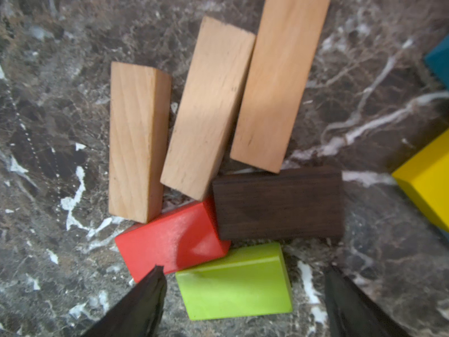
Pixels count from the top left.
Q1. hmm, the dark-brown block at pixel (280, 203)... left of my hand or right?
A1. Right.

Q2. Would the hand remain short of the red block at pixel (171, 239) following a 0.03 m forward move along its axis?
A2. No.

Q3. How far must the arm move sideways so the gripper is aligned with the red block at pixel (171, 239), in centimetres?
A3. 4.0 cm to the left.

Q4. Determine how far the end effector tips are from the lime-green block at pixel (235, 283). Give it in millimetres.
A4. 9 mm.

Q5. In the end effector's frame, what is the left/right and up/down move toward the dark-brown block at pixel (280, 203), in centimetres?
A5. 1.6 cm to the right and 3.5 cm up.

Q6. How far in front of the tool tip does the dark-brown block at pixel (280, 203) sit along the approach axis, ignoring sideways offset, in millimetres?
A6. 10 mm.

